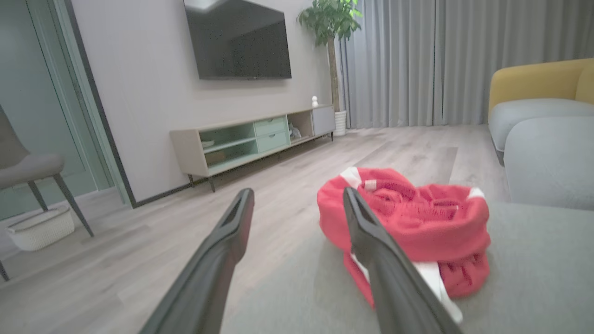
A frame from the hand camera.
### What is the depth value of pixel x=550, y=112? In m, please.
1.291 m

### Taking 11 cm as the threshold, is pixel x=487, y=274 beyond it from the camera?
yes

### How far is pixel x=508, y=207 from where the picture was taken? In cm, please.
37.7 cm

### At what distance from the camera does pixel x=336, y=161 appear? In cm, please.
218.5 cm

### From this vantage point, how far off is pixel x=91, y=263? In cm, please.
105.3 cm

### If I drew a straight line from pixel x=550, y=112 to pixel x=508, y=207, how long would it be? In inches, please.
61.1 in

